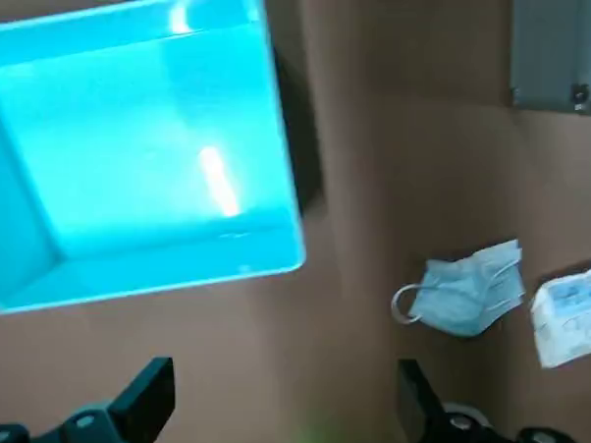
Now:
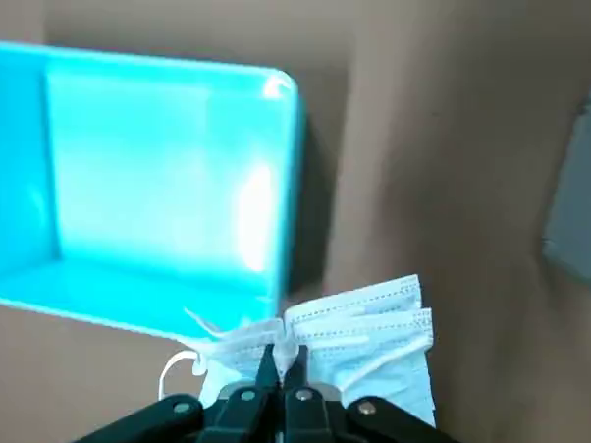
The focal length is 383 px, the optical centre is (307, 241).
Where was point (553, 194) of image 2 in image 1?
[508, 45]
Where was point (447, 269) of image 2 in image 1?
[432, 142]
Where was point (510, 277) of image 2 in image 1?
[488, 133]
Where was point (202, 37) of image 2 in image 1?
out of view
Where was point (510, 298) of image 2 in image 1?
[492, 152]
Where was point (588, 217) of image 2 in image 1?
[545, 48]
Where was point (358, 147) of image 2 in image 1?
[325, 49]
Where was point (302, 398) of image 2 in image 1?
on the gripper
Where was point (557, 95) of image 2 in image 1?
out of view
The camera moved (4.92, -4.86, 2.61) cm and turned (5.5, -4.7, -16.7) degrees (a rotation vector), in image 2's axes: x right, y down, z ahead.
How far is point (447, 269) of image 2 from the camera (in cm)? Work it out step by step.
Same point in image 1: (432, 142)
Lens distortion: small
Corrected for the turn = (432, 142) rotated by (-5.5, 4.7, 16.7) degrees = (484, 222)
Shift in y = 222 - 269 = -47 px
Pixels from centre = 222 - 241 = -19 px
Depth = (focal length * move down - pixels from centre * move ahead) / shift = (383 * (-4.86) - (-19) * 2.61) / (-47) = (-1861.38 - (-49.59)) / (-47) = -1811.79 / (-47) = 38.5 cm
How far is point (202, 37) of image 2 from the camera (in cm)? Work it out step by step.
Same point in image 1: out of view, so can't triangulate
Estimated depth: about 36.2 cm
